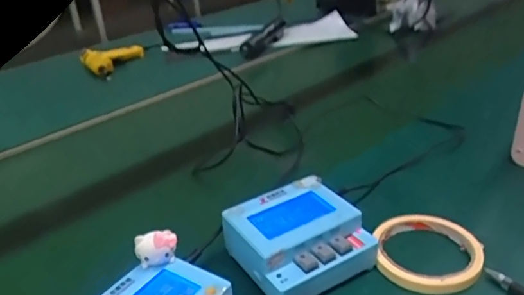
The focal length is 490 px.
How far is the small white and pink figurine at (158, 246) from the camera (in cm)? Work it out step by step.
Endpoints: (134, 248), (176, 248)
Physical size ≈ 3.2 cm
Size in the image = 176 - 134 = 42 px
Depth = focal length × physical size / size in the image = 490 × 3.2 / 42 = 37.3 cm
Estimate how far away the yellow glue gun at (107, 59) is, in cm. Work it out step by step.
Endpoints: (79, 59), (144, 53)
Physical size ≈ 14.0 cm
Size in the image = √((144 - 79)² + (59 - 53)²) = 65 px
Depth = focal length × physical size / size in the image = 490 × 14.0 / 65 = 105.5 cm
